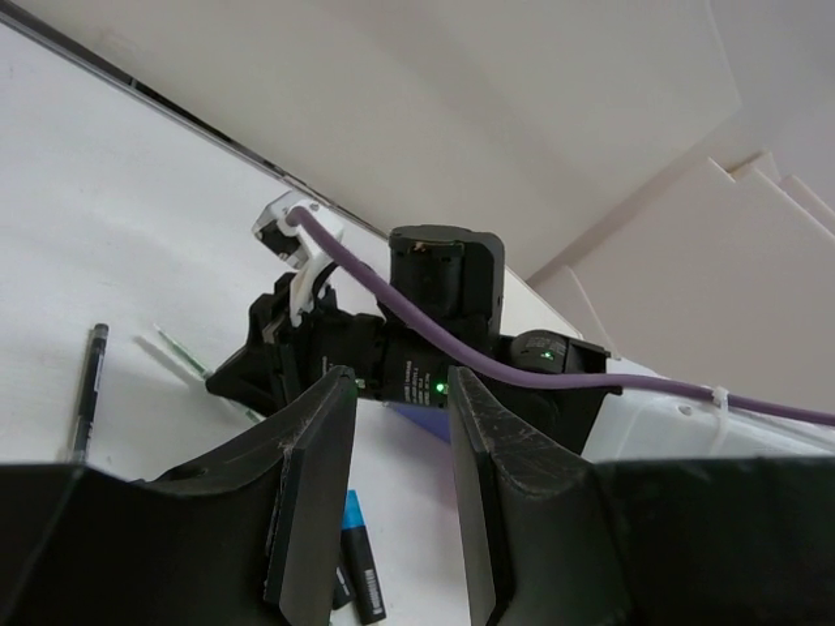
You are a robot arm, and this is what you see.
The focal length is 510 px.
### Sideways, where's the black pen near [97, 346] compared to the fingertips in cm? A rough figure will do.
Left 22 cm

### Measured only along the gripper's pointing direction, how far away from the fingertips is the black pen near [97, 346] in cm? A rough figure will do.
13 cm

